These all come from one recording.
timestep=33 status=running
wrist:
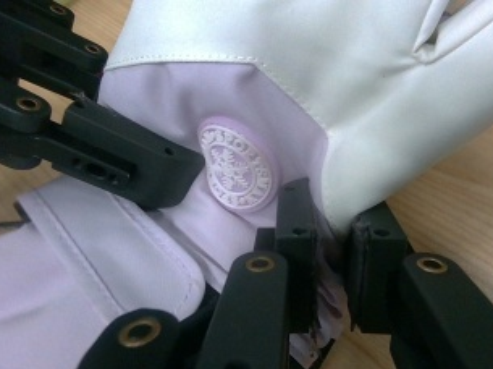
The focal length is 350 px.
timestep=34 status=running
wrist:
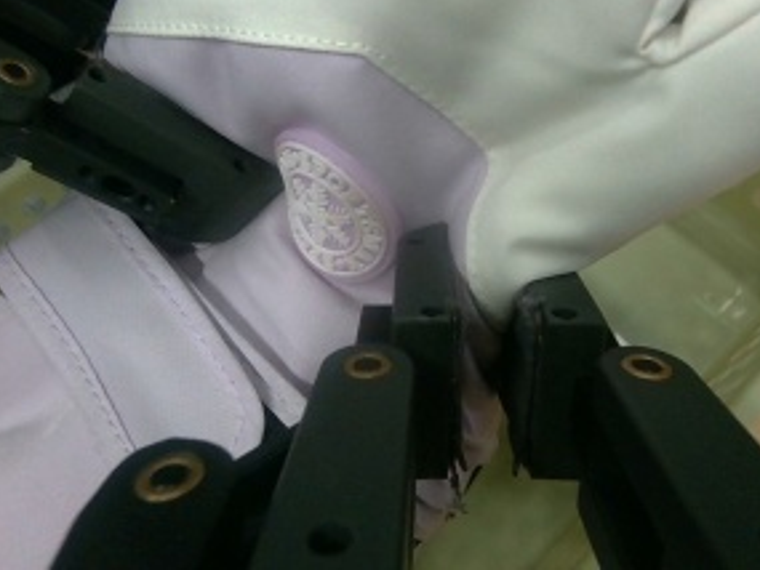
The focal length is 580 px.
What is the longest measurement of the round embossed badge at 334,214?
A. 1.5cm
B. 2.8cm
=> B.
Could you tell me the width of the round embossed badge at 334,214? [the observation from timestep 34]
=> 1.7cm
